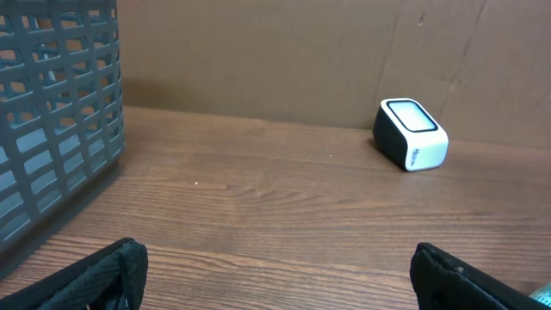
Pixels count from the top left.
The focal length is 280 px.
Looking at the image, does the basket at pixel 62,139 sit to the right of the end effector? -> no
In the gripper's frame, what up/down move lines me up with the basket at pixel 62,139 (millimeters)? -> down: 32 millimeters
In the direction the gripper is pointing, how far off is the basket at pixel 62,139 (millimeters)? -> approx. 178 millimeters
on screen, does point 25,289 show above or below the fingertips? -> below
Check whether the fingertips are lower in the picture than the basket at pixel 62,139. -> yes
